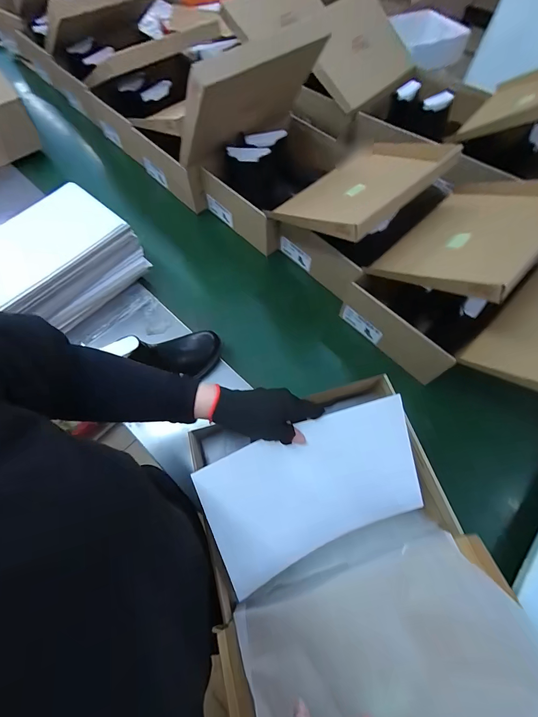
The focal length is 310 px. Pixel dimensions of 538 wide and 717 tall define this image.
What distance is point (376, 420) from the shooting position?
43.7 centimetres

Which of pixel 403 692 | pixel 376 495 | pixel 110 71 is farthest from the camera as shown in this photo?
pixel 110 71

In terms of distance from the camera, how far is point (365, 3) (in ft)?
2.77

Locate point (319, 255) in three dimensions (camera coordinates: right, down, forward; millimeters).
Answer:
(125, -253, 767)

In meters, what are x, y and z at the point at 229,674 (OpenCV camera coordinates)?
(-0.044, 0.349, 0.346)

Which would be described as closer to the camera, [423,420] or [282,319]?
[423,420]

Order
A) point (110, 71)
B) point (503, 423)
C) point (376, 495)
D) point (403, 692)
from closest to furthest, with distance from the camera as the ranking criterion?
point (403, 692) → point (376, 495) → point (503, 423) → point (110, 71)

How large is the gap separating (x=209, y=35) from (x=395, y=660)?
1474mm

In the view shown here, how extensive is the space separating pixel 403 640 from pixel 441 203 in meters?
0.82

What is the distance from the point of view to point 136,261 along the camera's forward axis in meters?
0.72

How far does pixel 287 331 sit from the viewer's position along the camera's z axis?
803 millimetres

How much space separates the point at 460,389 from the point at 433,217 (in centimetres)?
39.8

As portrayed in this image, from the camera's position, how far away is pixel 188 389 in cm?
39.4

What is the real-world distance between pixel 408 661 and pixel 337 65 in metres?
1.36

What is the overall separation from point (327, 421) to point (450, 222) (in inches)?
22.79

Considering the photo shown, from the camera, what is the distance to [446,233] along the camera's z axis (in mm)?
687

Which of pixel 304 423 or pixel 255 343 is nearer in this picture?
pixel 304 423

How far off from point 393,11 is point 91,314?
82.82 inches

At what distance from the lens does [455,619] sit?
35.6 cm

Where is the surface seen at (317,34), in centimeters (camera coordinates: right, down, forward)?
(9.9, -66.4, 64.2)

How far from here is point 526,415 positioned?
607 mm

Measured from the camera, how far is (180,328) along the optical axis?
0.71 meters

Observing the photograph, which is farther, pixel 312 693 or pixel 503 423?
pixel 503 423
